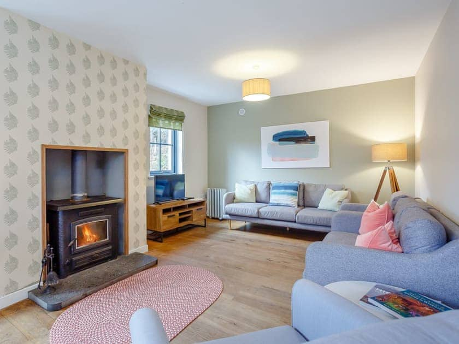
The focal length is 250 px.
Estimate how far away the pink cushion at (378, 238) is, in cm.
177.0
